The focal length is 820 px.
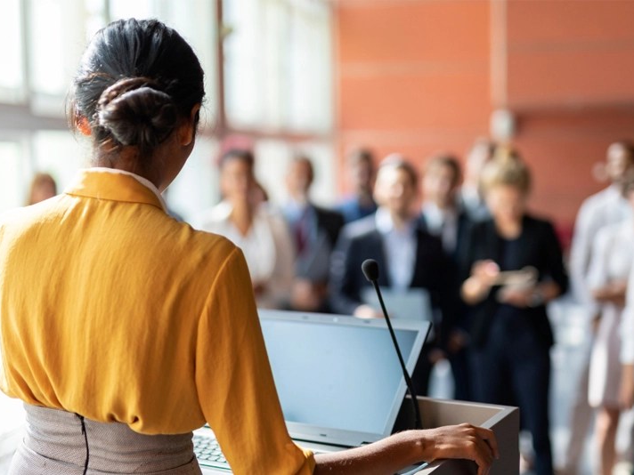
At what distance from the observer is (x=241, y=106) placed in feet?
19.3

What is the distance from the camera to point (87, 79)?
1062mm

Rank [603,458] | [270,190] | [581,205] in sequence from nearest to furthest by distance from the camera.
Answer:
[603,458]
[270,190]
[581,205]

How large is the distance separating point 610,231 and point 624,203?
2.82 feet

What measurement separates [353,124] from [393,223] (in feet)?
16.3

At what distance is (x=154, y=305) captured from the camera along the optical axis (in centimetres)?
97

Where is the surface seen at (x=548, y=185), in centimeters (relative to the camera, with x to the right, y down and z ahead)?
(222, -50, 781)

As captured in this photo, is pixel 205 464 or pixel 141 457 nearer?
pixel 141 457

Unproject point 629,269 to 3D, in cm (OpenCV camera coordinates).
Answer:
(133, 14, 348)

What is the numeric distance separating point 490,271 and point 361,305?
21.8 inches

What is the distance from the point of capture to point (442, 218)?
4463 millimetres

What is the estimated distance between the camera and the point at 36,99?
2.87 metres

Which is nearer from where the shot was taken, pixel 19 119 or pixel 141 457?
pixel 141 457

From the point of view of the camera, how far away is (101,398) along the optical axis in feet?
3.30

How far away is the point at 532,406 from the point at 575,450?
0.62m

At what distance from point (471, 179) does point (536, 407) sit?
2636 mm

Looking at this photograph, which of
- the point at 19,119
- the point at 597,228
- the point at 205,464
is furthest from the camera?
the point at 597,228

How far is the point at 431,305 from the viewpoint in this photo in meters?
3.50

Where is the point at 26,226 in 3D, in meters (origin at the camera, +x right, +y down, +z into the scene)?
(-0.38, -0.01, 1.06)

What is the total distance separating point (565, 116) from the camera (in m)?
7.74

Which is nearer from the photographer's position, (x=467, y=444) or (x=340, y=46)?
(x=467, y=444)

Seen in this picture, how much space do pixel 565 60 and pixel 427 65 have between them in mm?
1447

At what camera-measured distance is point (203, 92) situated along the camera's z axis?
1.07 metres
